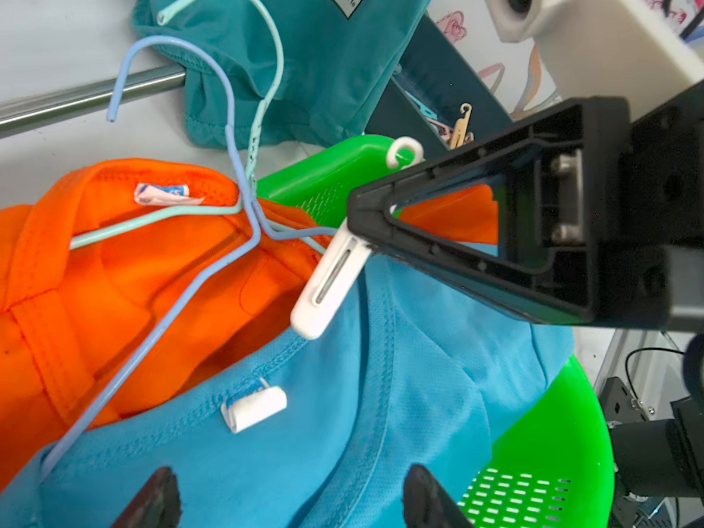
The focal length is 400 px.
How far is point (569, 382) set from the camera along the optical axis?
298mm

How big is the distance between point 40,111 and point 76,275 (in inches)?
6.31

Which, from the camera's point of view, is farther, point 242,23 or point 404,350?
point 242,23

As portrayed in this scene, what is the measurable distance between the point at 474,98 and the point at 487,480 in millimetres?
405

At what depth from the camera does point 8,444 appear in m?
0.101

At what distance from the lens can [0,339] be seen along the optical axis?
99 millimetres

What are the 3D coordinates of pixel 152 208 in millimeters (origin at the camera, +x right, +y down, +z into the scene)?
(-83, -22, 155)

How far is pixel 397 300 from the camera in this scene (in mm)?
222

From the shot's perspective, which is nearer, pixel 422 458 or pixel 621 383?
pixel 422 458

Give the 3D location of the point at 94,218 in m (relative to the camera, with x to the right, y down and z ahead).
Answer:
(-0.095, -0.016, 0.135)

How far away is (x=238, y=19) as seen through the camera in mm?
291

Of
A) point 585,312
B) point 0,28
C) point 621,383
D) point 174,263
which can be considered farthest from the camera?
point 621,383

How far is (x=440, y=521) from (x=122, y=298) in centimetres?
11.7

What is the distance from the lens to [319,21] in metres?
0.310

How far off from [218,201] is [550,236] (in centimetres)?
13.0

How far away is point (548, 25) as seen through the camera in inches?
6.32

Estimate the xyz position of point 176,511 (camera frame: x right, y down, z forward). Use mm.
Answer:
(-41, 54, 88)

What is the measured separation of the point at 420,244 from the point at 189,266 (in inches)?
3.68

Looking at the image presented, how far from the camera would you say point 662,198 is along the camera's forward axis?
11.6cm

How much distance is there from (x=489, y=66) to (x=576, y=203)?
2.123 feet

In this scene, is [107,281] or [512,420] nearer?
[107,281]

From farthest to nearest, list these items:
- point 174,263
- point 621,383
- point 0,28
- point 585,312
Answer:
point 621,383 > point 0,28 > point 174,263 > point 585,312

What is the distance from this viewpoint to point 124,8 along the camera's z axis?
1.046 feet
